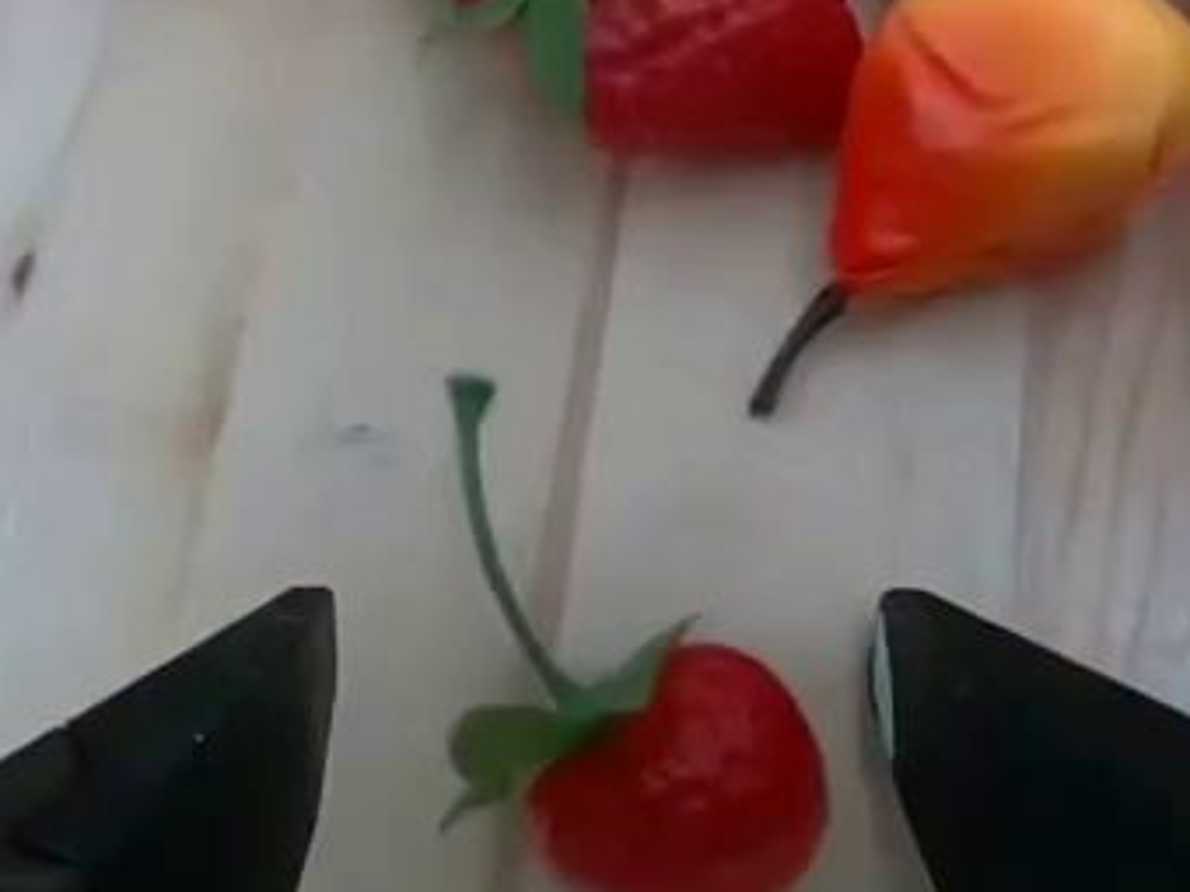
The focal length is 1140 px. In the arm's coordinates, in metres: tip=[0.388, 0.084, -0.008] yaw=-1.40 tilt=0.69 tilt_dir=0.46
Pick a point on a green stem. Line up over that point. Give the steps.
Green stem: pixel (498, 540)
Going straight down, the gripper lands at: (623, 645)
Gap right in the picture ≈ -0.013 m
Gap up in the picture ≈ 0.011 m
Picture right, in the arm's axes = (cos(yaw), sin(yaw)) = (cos(-1.40), sin(-1.40)) = (0.170, -0.985)
Picture up, in the arm's axes = (-sin(yaw), cos(yaw)) = (0.985, 0.170)
Move = gap right · picture right + gap up · picture up = -0.013 · (0.170, -0.985) + 0.011 · (0.985, 0.170) = (0.009, 0.015) m
New position = tip + move = (0.388, 0.084) + (0.009, 0.015) = (0.397, 0.099) m
Length of the move = √(0.009² + 0.015²) = 0.017 m
Lined up already (within 0.02 m)? 0.017 < 0.02, so yes
